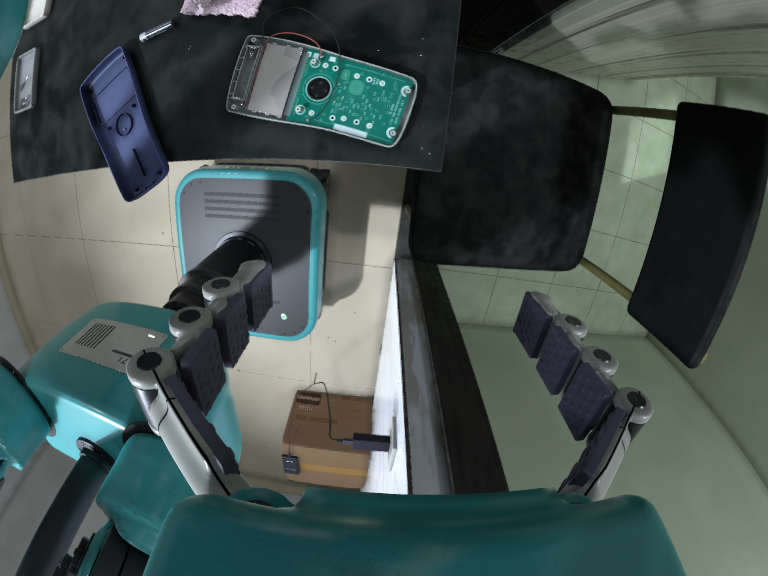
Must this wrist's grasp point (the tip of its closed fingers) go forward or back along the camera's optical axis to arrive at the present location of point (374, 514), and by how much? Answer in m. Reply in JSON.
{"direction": "back", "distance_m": 0.109}

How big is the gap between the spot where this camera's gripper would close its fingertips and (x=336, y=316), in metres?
1.18

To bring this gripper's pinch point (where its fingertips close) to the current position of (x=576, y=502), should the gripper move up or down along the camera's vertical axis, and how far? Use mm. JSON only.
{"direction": "down", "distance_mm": 39}

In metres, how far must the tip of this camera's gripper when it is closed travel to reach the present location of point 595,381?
0.09

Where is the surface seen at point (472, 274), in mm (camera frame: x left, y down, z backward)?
(-331, -51, -1220)

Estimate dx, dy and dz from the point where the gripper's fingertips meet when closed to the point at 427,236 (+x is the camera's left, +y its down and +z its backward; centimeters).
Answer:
(-8.2, -11.0, -52.6)

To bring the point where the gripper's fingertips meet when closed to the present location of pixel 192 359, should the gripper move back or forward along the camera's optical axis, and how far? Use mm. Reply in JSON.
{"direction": "back", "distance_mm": 71}

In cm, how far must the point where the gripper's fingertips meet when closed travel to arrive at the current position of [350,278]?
108.9

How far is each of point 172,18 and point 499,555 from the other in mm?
433

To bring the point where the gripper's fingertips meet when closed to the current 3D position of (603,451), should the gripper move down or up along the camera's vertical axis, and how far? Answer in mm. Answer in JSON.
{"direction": "down", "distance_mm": 36}

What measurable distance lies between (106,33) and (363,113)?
341 mm

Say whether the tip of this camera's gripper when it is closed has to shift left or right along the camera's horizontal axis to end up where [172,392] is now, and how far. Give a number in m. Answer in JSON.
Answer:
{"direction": "left", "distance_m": 0.058}

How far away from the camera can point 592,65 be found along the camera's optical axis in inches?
27.53

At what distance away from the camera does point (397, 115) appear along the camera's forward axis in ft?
0.88

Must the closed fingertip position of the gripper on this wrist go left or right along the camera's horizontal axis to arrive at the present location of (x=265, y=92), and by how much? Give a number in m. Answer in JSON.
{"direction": "left", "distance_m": 0.116}

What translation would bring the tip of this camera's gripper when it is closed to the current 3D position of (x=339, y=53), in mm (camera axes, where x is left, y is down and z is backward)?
(46, -209, -90)

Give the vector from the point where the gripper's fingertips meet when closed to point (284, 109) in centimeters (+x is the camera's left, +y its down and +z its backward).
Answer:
(9.7, -16.7, -11.5)

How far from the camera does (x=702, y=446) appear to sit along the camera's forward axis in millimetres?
694

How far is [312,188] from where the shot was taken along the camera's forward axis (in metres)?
0.85

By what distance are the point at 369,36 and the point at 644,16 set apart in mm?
441
